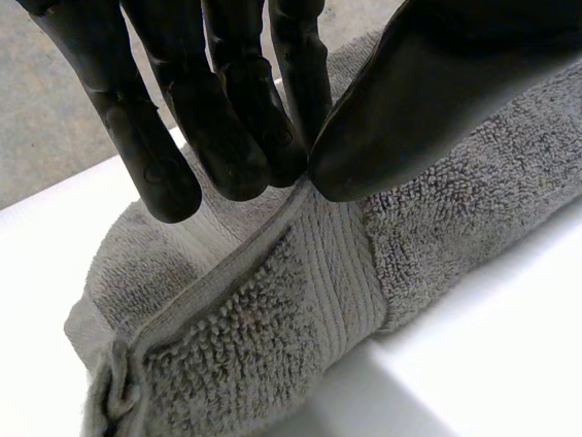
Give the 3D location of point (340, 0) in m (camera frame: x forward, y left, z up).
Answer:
(0.778, -0.096, 0.425)

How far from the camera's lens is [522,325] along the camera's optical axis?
23.9 centimetres

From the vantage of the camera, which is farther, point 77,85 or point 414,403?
point 77,85

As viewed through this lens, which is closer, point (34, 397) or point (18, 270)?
point (34, 397)

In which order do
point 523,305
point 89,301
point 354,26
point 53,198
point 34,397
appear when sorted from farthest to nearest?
point 354,26 → point 53,198 → point 34,397 → point 523,305 → point 89,301

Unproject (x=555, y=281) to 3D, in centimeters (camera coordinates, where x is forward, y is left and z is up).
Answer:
(25.5, -16.8, -4.0)

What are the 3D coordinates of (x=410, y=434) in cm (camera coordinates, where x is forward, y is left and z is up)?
(21.0, -6.2, -11.2)

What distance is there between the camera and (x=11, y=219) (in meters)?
0.581

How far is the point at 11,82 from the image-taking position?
1.910ft

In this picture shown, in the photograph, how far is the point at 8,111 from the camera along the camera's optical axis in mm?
592

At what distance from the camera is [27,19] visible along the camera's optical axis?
56.8cm

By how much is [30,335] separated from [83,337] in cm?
21.8

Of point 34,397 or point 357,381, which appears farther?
point 34,397

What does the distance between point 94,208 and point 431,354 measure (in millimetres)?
454

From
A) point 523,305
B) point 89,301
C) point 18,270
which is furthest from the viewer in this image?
point 18,270

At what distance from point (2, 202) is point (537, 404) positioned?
720 millimetres

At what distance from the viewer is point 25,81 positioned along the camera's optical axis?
590mm

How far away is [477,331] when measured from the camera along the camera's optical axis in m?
0.243

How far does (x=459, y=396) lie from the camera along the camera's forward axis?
219 millimetres

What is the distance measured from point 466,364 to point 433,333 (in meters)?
0.025

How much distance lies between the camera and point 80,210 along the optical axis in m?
0.532

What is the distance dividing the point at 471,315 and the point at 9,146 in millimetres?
668

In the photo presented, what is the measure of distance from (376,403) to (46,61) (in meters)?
0.647
